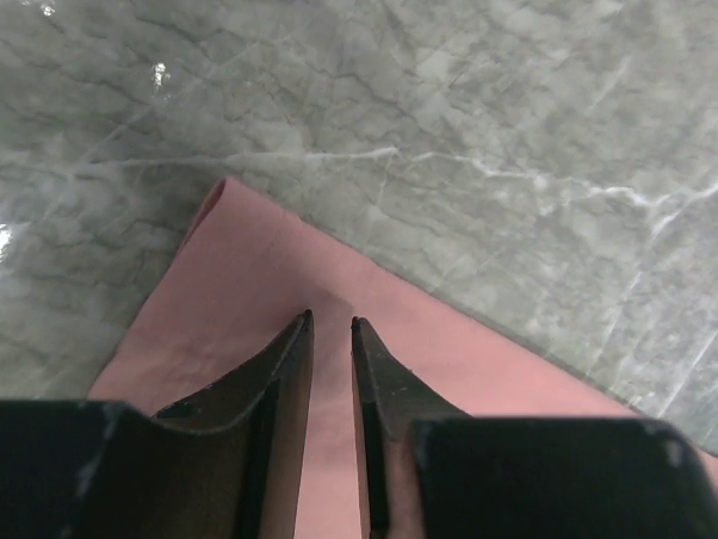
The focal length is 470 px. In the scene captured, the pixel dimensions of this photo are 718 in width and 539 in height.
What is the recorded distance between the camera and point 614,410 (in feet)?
0.96

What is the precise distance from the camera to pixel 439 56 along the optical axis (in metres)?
0.15

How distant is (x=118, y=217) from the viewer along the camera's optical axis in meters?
0.12

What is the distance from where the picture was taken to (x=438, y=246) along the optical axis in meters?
0.18

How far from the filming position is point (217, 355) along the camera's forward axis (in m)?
0.14

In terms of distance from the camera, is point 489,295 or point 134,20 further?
point 489,295

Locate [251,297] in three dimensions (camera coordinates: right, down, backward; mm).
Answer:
(-33, 9, -144)

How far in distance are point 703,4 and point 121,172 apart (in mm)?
233

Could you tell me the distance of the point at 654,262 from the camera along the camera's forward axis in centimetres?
25.4

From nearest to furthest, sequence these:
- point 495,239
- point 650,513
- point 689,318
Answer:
point 650,513, point 495,239, point 689,318

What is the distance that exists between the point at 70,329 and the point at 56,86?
6.4 cm

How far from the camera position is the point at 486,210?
182mm

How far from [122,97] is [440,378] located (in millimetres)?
155

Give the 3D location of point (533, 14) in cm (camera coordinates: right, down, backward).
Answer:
(5.9, -8.7, -15.8)

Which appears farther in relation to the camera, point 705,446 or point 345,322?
point 705,446

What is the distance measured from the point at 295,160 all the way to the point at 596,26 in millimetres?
126

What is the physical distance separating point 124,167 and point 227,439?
95 millimetres

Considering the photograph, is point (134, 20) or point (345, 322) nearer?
point (134, 20)

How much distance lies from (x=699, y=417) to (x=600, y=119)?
1.024 ft

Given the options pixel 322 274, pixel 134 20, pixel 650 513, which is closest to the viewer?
pixel 650 513

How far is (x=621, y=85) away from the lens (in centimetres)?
19.1

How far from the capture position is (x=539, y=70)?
0.17 meters

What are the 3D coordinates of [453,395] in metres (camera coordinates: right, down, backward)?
(0.042, 0.056, -0.208)
